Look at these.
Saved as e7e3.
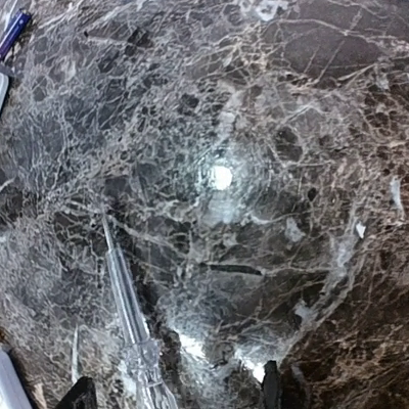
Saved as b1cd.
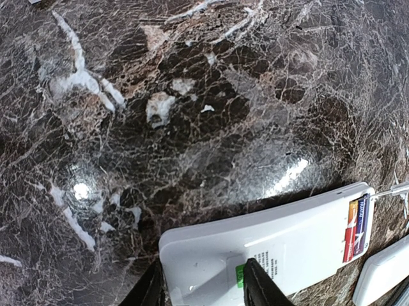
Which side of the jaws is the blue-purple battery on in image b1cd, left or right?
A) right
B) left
A
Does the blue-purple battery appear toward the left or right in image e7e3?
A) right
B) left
B
